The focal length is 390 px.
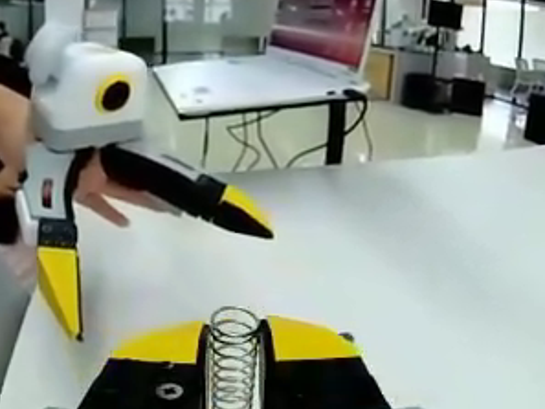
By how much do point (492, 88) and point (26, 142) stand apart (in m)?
6.00

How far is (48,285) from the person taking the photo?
168 mm

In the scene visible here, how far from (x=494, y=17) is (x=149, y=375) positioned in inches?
251.04

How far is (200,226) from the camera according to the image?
1.509 feet

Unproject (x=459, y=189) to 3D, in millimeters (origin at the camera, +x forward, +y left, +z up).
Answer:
(594, -311, 15)

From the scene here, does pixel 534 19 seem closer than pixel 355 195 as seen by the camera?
No

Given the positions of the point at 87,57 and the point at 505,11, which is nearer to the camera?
the point at 87,57

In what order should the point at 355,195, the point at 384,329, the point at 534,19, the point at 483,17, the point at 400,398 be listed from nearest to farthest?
1. the point at 400,398
2. the point at 384,329
3. the point at 355,195
4. the point at 534,19
5. the point at 483,17

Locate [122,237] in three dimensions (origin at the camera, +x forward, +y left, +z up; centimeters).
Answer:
(42.2, 17.0, -4.1)

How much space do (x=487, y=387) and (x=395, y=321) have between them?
0.11 m

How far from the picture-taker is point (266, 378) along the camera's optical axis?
0.274 feet

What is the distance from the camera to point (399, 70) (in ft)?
15.09

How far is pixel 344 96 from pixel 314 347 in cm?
44.2

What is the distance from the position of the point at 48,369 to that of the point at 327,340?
0.24 metres

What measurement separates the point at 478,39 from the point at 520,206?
18.755 feet

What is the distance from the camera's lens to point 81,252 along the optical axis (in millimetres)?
385

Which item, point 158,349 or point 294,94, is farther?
point 294,94

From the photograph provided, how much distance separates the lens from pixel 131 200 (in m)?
0.31

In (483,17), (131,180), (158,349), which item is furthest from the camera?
(483,17)

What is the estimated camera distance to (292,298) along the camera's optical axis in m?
0.35

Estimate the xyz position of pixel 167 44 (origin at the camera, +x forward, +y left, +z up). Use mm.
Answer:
(4936, 1427, 2208)

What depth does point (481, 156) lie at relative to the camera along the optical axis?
2.504 ft

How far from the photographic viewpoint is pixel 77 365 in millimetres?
248
